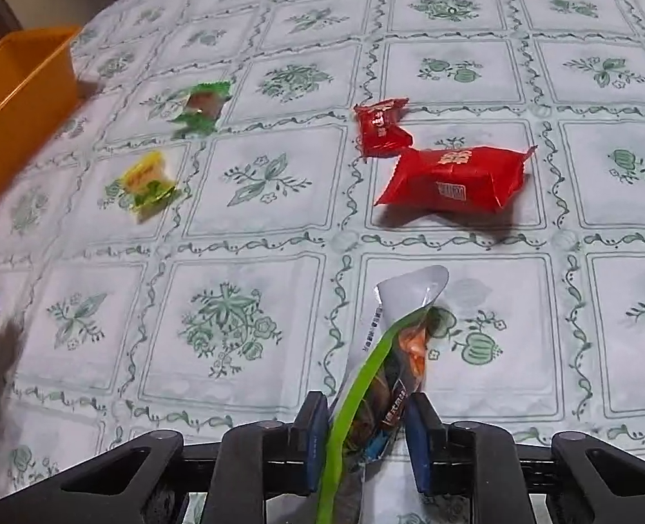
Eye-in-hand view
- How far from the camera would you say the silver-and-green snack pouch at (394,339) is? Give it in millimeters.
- 153 mm
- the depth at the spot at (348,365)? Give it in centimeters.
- 19.0 cm
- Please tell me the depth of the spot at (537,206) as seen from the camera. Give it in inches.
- 8.2 in
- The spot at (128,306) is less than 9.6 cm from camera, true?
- nope
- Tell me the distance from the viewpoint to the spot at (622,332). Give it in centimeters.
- 16.6 cm
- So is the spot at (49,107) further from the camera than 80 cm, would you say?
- nope
